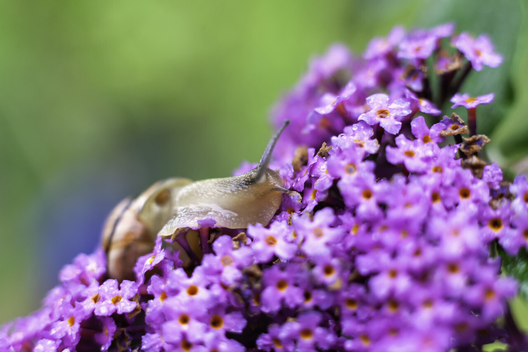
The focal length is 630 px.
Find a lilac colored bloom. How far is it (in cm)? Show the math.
Pixel: (423, 41)
Edge pixels: (397, 56), (453, 25)
Size in pixels = sqrt((453 - 397)**2 + (56 - 25)**2) = 64 px
Physical size ~ 1.2 cm
Depth = focal length * physical size / size in pixels = 630 * 1.2 / 64 = 11.8 cm
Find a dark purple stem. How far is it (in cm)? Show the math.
Pixel: (458, 81)
Edge pixels: (441, 105), (470, 62)
Size in pixels = sqrt((470 - 441)**2 + (105 - 62)**2) = 52 px
Physical size ~ 1.0 cm
Depth = focal length * physical size / size in pixels = 630 * 1.0 / 52 = 12.1 cm
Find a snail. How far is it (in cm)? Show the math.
Pixel: (190, 210)
Edge pixels: (103, 245), (279, 177)
Size in pixels = sqrt((279 - 103)**2 + (245 - 177)**2) = 189 px
Physical size ~ 3.5 cm
Depth = focal length * physical size / size in pixels = 630 * 3.5 / 189 = 11.7 cm
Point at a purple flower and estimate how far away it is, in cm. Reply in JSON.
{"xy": [385, 112], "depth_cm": 10.4}
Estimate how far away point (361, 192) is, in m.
0.092
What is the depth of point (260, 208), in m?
0.110
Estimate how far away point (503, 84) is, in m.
0.126
